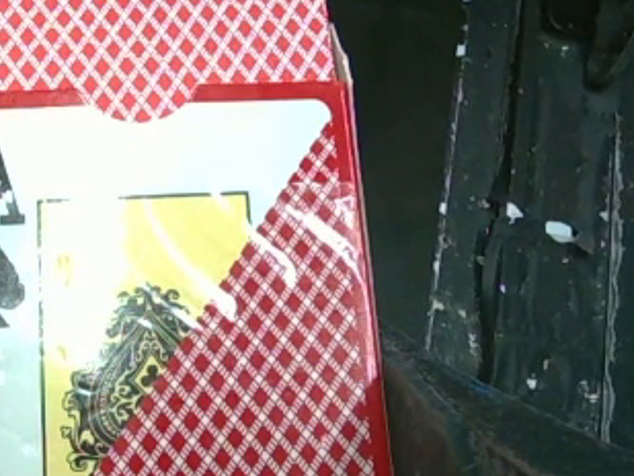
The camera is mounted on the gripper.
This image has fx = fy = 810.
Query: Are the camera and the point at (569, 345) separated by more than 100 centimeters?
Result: no
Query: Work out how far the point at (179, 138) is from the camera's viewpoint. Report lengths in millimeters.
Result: 119
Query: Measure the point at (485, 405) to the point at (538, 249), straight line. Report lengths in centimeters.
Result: 39.7
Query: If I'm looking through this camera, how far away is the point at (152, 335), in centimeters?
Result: 11.0
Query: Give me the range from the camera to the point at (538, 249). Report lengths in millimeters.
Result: 486
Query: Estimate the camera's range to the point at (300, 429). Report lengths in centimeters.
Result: 9.0
